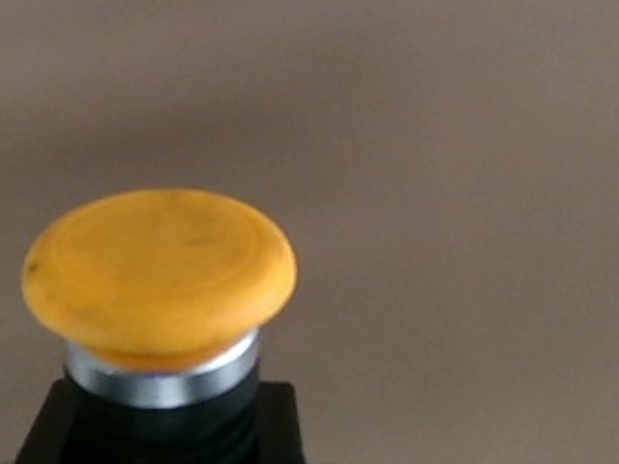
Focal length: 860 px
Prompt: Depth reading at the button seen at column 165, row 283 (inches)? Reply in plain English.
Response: The distance between the lens and the button seen at column 165, row 283 is 5.0 inches.

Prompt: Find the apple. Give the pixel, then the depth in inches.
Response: This photo doesn't show any apple.

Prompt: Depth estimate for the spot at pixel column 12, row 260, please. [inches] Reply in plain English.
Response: The photo places the spot at pixel column 12, row 260 at a depth of 18.3 inches.

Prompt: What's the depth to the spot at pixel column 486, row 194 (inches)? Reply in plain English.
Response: Looking through the camera, the spot at pixel column 486, row 194 is about 19.2 inches away.

